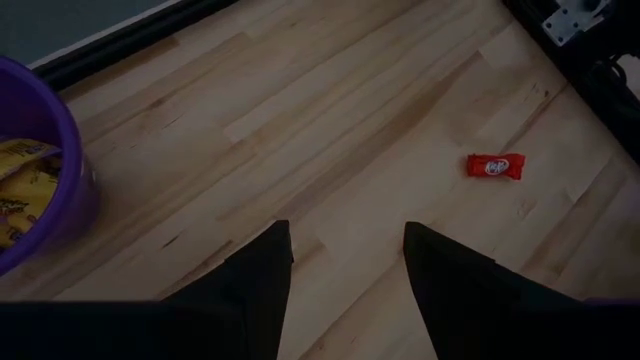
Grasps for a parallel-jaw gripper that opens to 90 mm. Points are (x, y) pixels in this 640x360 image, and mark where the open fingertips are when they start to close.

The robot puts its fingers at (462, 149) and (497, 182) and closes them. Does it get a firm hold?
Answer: No

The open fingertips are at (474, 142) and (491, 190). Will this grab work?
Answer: Yes

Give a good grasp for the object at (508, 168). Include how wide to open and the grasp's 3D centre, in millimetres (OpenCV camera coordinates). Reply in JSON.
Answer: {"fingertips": [[495, 191], [499, 143]], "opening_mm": 74, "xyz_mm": [252, -23, 463]}

